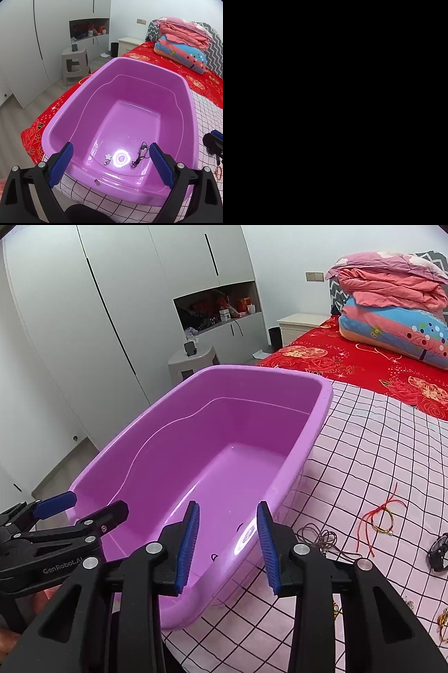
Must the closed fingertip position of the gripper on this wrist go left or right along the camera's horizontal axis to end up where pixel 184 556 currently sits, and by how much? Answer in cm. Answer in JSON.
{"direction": "left", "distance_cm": 2.1}

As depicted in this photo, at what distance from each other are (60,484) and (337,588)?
82.51 inches

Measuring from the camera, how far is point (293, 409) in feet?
1.103

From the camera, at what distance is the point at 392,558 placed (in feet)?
0.735

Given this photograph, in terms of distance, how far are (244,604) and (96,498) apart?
0.270m

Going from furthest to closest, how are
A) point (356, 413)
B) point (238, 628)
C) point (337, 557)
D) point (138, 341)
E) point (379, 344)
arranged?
point (138, 341) > point (379, 344) > point (356, 413) > point (337, 557) > point (238, 628)

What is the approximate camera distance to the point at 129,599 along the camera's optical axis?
54mm

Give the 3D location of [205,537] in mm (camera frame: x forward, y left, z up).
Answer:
(342, 33, -152)

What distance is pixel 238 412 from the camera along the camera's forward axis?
42.2cm

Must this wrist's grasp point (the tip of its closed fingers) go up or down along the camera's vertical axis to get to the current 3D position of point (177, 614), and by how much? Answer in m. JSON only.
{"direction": "down", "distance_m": 0.069}

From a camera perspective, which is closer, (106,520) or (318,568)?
(318,568)

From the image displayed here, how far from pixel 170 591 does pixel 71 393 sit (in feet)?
4.855

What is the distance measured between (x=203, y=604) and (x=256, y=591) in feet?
0.609

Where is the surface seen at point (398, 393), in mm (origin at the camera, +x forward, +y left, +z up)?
(503, -567, 194)

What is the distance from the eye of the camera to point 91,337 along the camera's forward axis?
3.376ft

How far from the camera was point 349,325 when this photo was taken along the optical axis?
2.517 feet

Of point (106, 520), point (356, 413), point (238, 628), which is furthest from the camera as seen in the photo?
point (356, 413)

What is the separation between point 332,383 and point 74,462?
207.0cm

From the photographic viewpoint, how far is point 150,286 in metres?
1.107

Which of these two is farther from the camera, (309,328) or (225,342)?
(225,342)

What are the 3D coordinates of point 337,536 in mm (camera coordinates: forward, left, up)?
(283, -183, -139)

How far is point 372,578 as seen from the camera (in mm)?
58

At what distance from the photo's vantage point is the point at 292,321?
1446 mm

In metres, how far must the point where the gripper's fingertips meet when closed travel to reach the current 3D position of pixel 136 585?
0.076

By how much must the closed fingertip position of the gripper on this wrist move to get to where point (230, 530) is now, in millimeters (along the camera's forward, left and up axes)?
(213, -8, -95)

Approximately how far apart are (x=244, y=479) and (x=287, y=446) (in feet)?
0.344

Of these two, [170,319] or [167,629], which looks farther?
[170,319]
